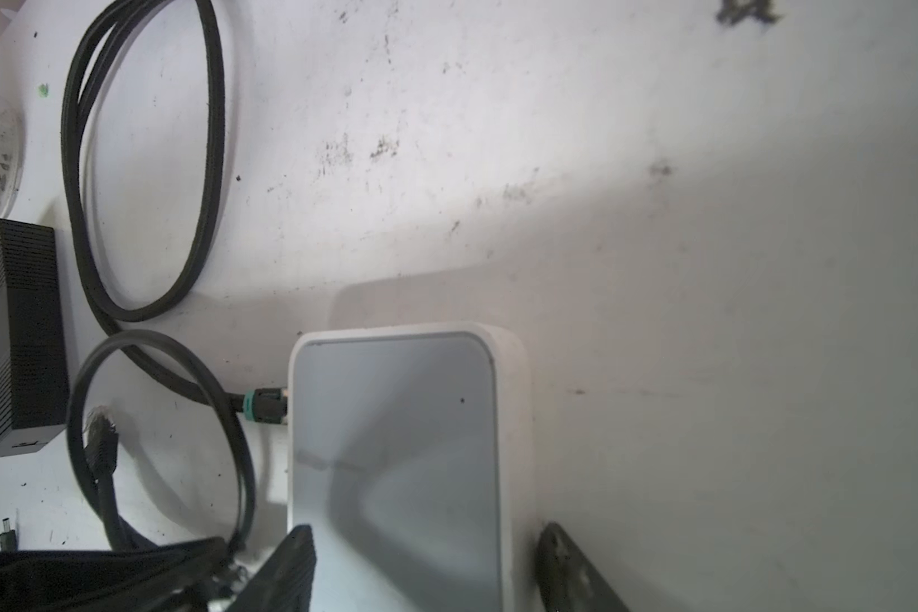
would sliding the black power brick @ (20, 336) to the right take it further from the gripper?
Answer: no
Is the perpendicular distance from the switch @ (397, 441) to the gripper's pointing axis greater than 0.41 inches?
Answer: yes
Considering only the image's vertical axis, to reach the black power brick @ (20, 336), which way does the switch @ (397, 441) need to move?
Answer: up
